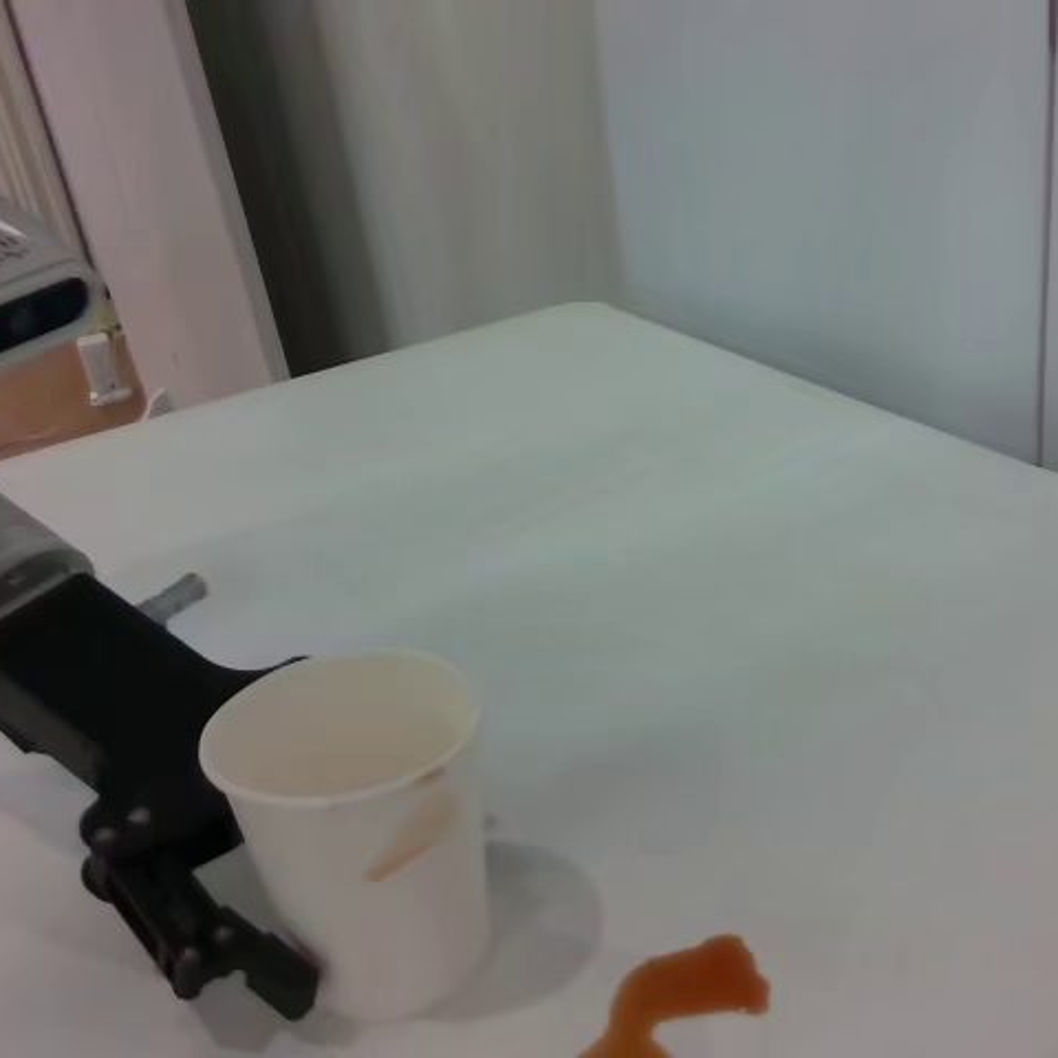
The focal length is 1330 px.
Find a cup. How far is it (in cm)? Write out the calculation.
Location: (353, 816)
Edges: (266, 883), (480, 774)
Size in pixels = sqrt((480 - 266)**2 + (883 - 774)**2) = 240 px
True size ~ 6.2 cm
Depth = focal length * true size / size in pixels = 1330 * 6.2 / 240 = 34.4 cm
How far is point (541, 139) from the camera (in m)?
1.238
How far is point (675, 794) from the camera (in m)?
0.450
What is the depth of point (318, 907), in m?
0.351
